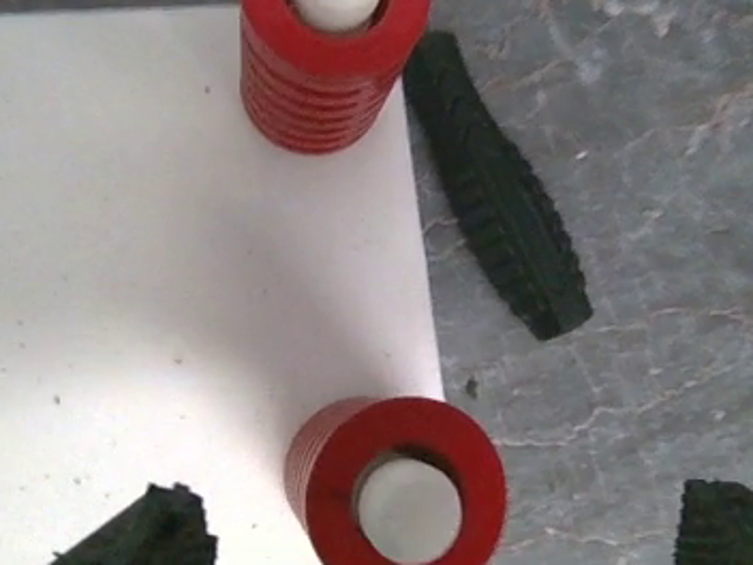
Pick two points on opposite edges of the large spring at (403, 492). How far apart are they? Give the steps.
Physical size: about 3.0 cm
Opposite edges: (311, 539), (494, 447)
Apparent size = sqrt((494 - 311)^2 + (539 - 447)^2) = 205 px
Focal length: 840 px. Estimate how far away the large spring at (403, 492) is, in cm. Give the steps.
Distance = focal length * physical size / apparent size = 840 * 3.0 / 205 = 12.3 cm
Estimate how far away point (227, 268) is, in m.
0.171
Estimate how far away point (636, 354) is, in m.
0.200
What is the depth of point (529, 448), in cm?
19.1
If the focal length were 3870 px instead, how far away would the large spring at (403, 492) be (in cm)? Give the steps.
Distance = focal length * physical size / apparent size = 3870 * 3.0 / 205 = 56.6 cm
